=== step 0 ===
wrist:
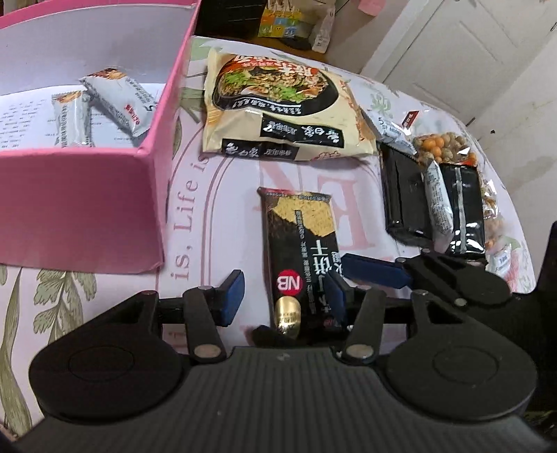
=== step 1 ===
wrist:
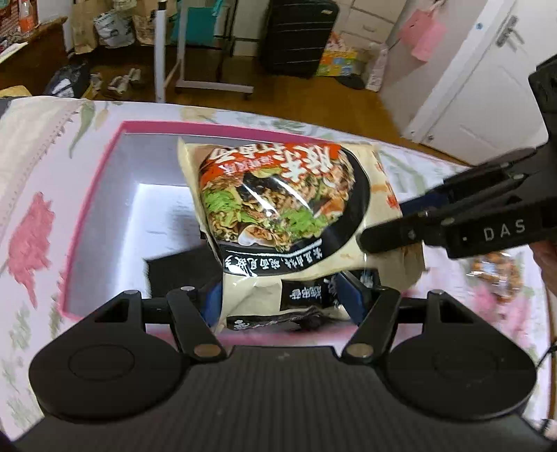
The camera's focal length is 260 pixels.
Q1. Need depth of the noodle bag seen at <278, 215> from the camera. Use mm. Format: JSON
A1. {"value_mm": 150}

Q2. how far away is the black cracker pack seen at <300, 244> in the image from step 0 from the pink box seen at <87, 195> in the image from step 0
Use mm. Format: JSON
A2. {"value_mm": 138}

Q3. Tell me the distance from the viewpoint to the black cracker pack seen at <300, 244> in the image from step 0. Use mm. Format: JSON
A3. {"value_mm": 180}

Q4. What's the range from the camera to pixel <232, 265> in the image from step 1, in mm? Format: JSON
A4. {"value_mm": 137}

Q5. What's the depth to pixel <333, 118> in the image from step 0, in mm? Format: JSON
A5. {"value_mm": 235}

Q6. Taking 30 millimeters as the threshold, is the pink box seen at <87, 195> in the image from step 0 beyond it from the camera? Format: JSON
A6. {"value": true}

